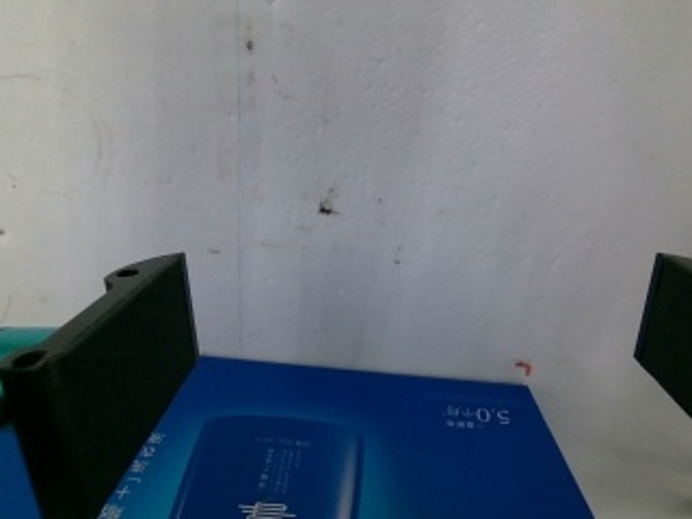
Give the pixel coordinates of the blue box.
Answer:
[349,444]

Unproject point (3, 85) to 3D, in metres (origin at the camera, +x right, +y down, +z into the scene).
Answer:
(-0.145, -0.074, 0.207)

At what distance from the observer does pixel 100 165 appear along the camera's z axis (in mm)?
217

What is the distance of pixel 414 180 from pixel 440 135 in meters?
0.023

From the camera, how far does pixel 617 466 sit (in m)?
0.273

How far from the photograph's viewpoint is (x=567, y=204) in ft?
0.709

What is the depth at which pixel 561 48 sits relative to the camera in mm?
192

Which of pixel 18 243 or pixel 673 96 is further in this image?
pixel 18 243

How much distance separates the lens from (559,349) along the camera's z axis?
244 millimetres

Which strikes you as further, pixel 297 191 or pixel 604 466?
pixel 604 466

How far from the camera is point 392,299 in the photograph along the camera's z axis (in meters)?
0.237

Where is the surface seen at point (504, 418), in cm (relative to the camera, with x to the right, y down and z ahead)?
(7.7, 7.7, 22.3)

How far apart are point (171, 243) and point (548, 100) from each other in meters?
0.185

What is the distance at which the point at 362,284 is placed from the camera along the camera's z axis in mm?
234

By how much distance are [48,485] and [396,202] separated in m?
0.176

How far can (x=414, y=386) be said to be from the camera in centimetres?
24.2

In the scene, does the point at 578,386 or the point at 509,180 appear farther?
the point at 578,386

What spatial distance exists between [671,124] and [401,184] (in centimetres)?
12.5
